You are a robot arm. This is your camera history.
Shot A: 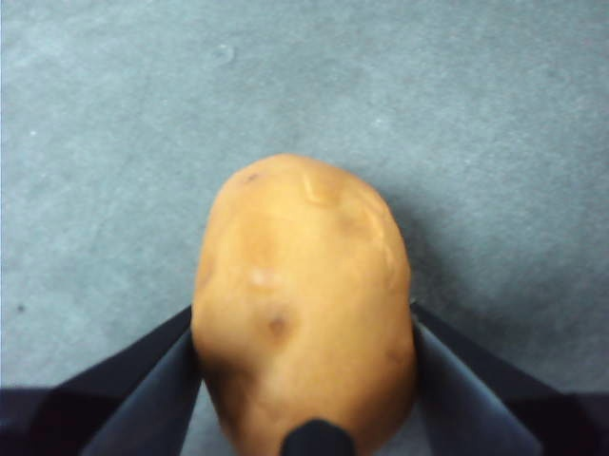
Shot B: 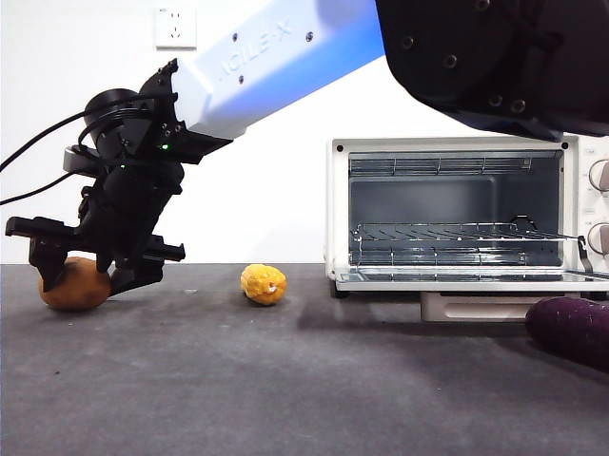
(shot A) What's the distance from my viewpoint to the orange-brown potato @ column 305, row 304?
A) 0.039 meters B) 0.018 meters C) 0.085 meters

C

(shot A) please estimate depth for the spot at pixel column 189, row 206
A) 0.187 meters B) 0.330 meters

A

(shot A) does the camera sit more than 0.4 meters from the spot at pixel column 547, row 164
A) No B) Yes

A

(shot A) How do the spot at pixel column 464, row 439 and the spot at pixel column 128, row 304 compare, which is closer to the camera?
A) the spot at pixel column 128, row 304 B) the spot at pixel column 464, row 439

B

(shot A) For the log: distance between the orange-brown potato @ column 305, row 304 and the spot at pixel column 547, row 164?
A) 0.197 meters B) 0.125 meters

B

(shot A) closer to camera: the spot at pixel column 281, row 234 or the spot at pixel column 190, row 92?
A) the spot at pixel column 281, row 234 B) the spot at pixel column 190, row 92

A

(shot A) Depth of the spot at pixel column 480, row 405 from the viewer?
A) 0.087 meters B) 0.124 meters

A

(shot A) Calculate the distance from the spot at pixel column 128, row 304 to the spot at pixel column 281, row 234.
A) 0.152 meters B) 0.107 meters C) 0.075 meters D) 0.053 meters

B

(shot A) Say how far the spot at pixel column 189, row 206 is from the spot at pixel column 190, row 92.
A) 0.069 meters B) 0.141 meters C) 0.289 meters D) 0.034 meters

A

